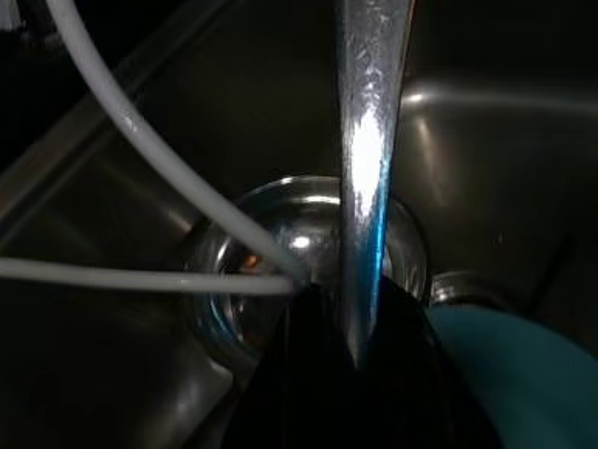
- closest between the point at (x=592, y=421) and the point at (x=498, y=268): The point at (x=592, y=421).
- the point at (x=507, y=208) depth value: 19.1 inches.
- camera depth of the point at (x=594, y=277): 16.9 inches.
- the point at (x=144, y=443) distance to camera: 16.6 inches.
- the point at (x=532, y=188) observed depth: 19.1 inches.
- range to the point at (x=369, y=191): 3.4 inches.
